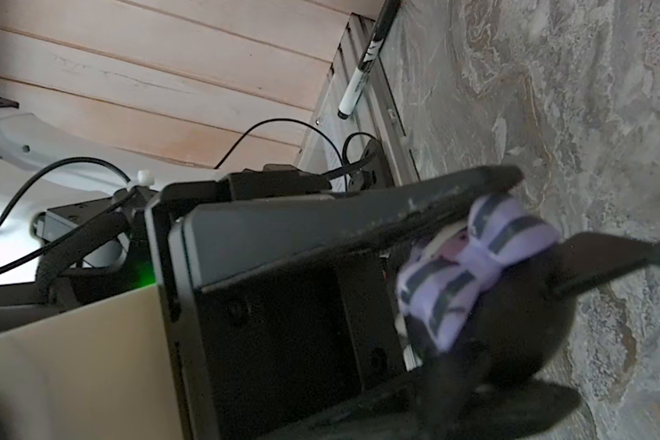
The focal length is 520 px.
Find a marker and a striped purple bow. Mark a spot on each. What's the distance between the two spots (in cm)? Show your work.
Marker: pixel (393, 0), depth ≈ 53.7 cm
Striped purple bow: pixel (455, 267), depth ≈ 9.5 cm
Gap across the image ≈ 20.1 cm
Depth gap = 53.7 − 9.5 = 44.2 cm
Total distance = √(gap across the image² + depth gap²) = √(20.1² + 44.2²) = 48.6 cm
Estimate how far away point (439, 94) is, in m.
0.433
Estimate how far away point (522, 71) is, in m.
0.335
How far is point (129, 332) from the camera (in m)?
0.126
